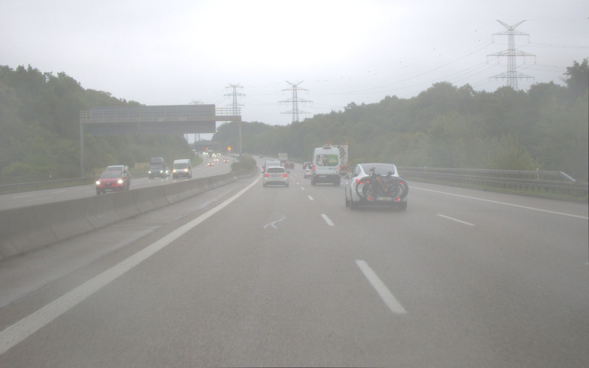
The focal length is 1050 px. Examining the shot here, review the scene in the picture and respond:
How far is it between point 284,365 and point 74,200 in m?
15.4

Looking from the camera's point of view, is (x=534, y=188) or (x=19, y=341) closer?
(x=19, y=341)

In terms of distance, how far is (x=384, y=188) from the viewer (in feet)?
110

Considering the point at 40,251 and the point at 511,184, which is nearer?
the point at 40,251

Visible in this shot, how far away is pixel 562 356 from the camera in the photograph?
27.7ft

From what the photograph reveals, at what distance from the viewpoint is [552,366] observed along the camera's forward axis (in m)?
7.97

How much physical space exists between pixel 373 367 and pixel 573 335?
2486 millimetres

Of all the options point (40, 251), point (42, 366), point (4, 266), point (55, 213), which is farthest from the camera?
point (55, 213)

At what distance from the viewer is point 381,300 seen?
38.8 ft

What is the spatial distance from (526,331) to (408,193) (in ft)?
79.2

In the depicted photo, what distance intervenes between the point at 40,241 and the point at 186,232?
17.6 feet

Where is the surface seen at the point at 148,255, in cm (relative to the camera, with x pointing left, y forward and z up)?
(244, 1772, -126)

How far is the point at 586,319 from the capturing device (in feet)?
33.8

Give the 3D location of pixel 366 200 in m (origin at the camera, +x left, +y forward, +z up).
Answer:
(-2.41, 34.05, -0.65)

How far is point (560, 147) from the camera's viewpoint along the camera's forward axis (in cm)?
6386

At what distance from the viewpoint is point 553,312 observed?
1095cm

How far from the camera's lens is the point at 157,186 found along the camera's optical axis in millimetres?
35939

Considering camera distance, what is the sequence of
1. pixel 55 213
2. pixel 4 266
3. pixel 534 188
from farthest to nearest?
pixel 534 188, pixel 55 213, pixel 4 266

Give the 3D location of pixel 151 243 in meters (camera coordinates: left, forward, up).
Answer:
(2.73, 20.26, -1.21)

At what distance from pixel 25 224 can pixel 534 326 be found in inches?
437

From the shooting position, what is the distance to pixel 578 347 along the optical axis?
28.9ft

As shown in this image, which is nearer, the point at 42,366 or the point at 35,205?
the point at 42,366

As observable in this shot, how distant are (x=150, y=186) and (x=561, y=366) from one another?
2731cm
